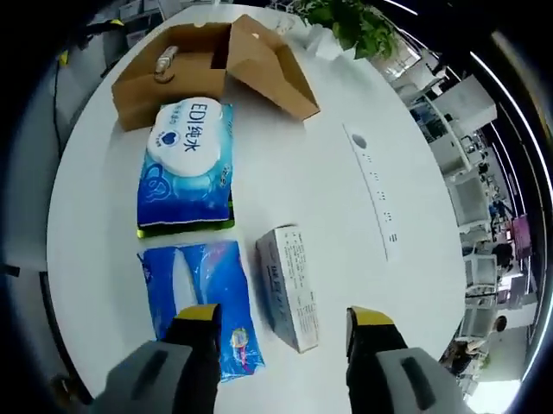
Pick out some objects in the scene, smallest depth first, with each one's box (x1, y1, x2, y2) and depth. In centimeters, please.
1. blue plastic packet: [142, 241, 264, 382], 11.7 cm
2. blue wet wipes pack: [137, 97, 232, 228], 13.4 cm
3. white medicine box: [257, 225, 319, 353], 14.5 cm
4. white power strip: [343, 124, 399, 262], 33.4 cm

